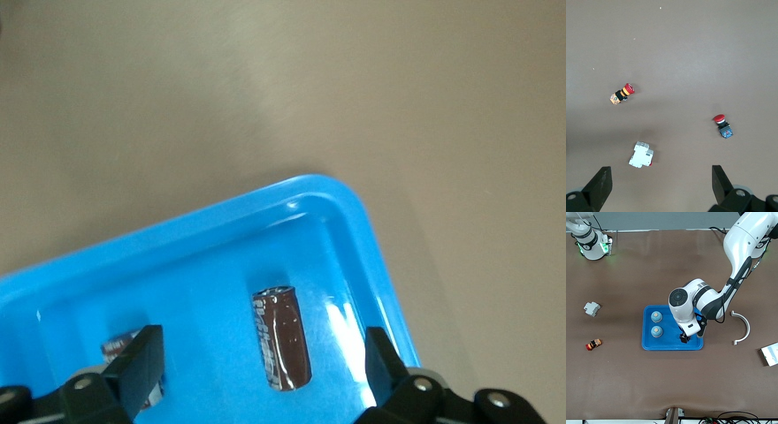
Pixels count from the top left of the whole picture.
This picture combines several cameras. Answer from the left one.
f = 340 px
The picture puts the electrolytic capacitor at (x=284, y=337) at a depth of two hundred seventeen millimetres.
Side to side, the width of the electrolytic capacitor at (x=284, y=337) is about twenty-nine millimetres.
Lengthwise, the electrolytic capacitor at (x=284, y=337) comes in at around sixty-four millimetres.
